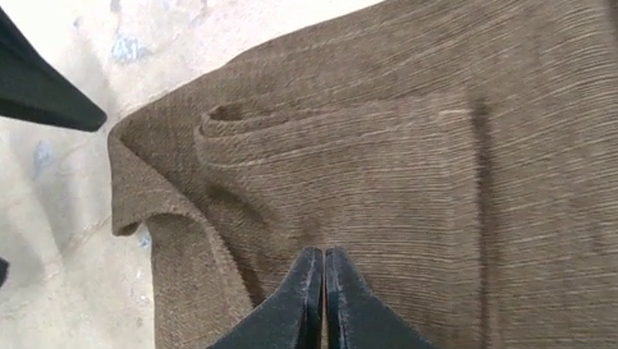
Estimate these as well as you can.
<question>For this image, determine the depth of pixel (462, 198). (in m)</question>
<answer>Pixel (462, 198) sits about 0.144 m away.</answer>
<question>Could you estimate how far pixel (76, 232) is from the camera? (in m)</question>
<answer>About 0.246 m.</answer>
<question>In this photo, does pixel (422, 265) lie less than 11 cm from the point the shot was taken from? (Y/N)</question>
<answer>N</answer>
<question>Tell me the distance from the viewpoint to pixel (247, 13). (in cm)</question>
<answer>Looks like 21.4 cm.</answer>
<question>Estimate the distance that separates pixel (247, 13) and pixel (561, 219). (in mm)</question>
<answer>Estimated: 138 mm.</answer>
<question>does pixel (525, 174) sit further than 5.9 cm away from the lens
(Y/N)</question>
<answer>Y</answer>
